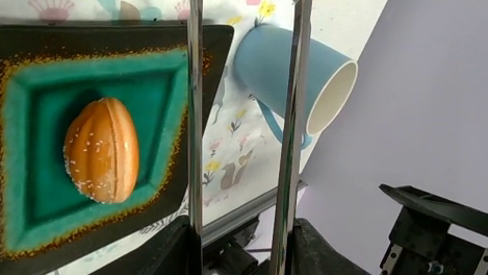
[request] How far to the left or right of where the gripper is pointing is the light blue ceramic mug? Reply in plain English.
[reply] 0.5 inches to the right, roughly.
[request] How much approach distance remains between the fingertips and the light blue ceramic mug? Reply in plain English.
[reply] Something like 10.5 inches.
